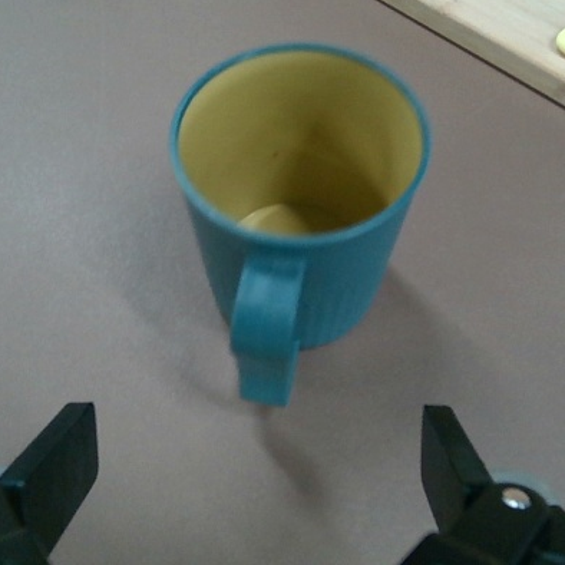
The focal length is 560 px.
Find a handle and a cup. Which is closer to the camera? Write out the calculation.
Handle: pixel (266, 343), depth ≈ 15.5 cm
Cup: pixel (300, 141), depth ≈ 22.8 cm
Depths: 15.5 < 22.8
Closer to the camera: handle
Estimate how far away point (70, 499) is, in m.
0.134
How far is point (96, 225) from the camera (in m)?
0.266
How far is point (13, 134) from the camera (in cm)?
29.7
